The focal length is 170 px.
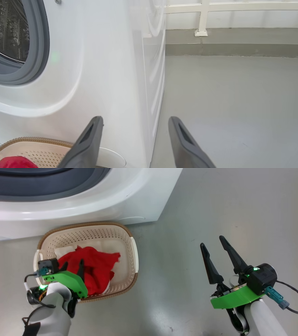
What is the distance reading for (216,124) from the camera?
588 millimetres

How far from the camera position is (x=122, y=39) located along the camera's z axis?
0.20 m

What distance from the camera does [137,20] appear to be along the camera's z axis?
21.3 cm

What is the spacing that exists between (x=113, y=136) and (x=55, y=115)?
0.428ft

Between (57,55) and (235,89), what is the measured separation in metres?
0.70

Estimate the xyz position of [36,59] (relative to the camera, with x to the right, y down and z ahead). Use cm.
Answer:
(-19.4, -4.3, 26.4)

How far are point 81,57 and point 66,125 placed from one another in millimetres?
188

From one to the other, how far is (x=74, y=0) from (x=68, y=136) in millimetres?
300

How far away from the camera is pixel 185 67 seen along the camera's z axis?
0.89m

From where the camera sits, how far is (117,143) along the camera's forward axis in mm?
344

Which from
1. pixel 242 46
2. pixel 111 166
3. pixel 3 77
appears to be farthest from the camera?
pixel 242 46

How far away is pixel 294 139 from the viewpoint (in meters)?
0.52

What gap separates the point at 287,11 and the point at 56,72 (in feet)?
4.09

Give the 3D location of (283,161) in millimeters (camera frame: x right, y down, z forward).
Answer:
(369, 212, 469)

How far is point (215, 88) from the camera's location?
29.32 inches

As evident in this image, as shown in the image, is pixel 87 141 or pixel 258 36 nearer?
pixel 87 141

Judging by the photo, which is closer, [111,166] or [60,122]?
[60,122]

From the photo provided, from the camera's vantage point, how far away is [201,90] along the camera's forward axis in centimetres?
74.2

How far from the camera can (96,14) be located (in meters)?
0.19

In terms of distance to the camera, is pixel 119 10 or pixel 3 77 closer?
pixel 119 10

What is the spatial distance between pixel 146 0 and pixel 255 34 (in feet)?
3.18

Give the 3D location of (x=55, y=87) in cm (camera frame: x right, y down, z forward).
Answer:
(-18.1, 0.7, 30.1)

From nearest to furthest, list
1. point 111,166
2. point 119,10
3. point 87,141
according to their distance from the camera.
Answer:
point 87,141, point 119,10, point 111,166
